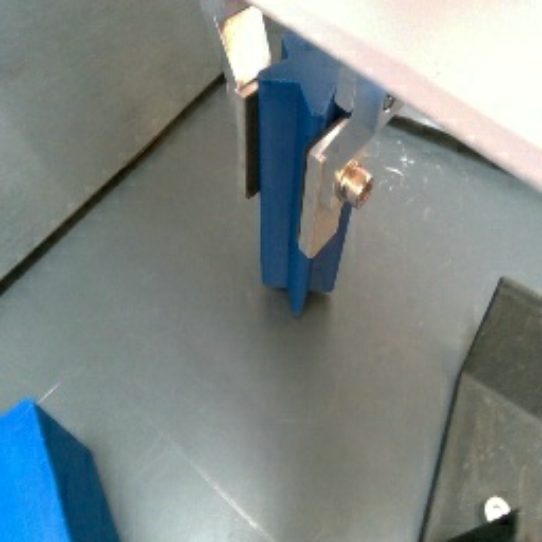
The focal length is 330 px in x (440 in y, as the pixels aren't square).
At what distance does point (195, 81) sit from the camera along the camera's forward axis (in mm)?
300

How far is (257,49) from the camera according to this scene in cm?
13.1

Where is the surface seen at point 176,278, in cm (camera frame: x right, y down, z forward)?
(-5.6, 0.2, 21.0)

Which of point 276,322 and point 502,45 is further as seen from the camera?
point 276,322

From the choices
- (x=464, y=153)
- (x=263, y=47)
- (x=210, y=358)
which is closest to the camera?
(x=263, y=47)

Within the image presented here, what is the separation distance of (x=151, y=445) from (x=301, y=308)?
3.79 inches

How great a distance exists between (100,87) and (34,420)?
7.74 inches

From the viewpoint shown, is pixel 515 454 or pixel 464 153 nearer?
pixel 515 454

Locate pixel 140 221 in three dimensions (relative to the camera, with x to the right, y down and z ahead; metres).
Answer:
(-0.088, -0.028, 0.235)

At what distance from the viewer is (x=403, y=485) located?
150mm

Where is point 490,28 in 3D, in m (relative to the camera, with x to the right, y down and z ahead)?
(0.042, -0.035, 0.062)

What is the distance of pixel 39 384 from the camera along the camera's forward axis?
0.18 meters

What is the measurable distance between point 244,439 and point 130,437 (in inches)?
2.24

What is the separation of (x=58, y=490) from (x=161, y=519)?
53 mm

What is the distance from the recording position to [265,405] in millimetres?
170

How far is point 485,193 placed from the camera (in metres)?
0.24

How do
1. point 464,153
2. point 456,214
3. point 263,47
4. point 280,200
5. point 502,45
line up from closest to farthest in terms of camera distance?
point 502,45, point 263,47, point 280,200, point 456,214, point 464,153

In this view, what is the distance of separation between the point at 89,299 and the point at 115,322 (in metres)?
0.02

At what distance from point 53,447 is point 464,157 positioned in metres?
0.30

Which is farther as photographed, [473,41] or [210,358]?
[210,358]

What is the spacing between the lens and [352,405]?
0.17 m

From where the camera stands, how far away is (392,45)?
66mm

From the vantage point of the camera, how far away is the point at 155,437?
6.44 inches
